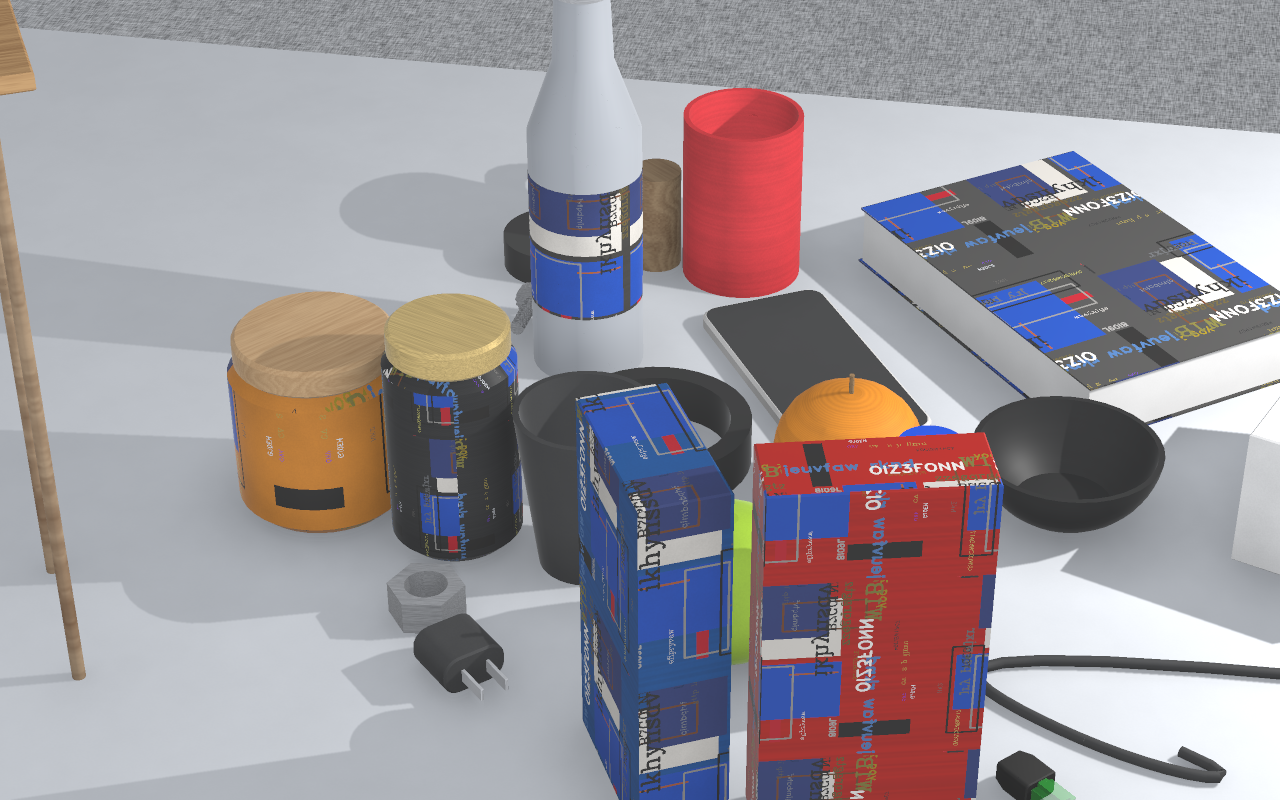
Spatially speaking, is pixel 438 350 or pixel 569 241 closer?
pixel 438 350

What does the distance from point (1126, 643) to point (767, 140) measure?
0.367 meters

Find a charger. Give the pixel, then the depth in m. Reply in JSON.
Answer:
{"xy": [460, 654], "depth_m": 1.127}

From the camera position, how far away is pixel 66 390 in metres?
1.350

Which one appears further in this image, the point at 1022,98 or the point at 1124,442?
the point at 1022,98

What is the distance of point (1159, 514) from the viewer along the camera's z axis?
124.9cm

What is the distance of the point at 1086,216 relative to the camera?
1.434 m

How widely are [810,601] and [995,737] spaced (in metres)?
0.175

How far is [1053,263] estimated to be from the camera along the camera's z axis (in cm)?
138.9

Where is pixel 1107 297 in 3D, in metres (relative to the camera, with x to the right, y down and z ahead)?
(0.252, -0.055, 1.358)

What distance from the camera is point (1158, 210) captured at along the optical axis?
1.440 m

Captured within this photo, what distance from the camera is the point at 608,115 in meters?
1.277

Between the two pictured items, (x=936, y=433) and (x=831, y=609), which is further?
(x=936, y=433)

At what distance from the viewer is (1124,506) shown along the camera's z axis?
3.955 feet

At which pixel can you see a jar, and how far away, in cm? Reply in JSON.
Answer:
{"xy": [310, 411], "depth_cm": 119.4}

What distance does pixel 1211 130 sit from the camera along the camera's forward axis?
1.601 m

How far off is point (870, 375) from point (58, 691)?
461 millimetres

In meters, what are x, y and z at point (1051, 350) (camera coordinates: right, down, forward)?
(0.215, -0.026, 1.313)

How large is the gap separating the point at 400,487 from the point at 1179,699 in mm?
376
